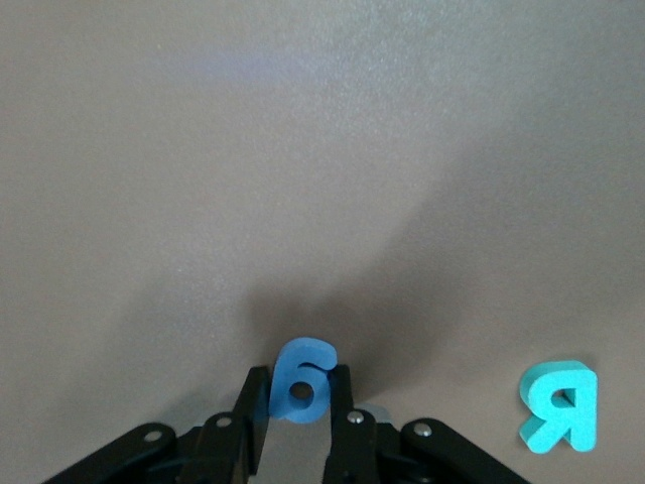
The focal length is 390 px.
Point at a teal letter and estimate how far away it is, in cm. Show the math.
Location: (559, 406)
Edges: (558, 361), (558, 442)
Span in the image = 442 − 361 = 81 px
Real span ≈ 3.1 cm
Depth = focal length × real span / span in the image = 390 × 3.1 / 81 = 14.9 cm
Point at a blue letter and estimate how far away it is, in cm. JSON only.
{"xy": [301, 381], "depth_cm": 15.7}
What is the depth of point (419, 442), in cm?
10.3
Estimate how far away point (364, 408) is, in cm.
16.0
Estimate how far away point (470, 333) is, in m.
0.153
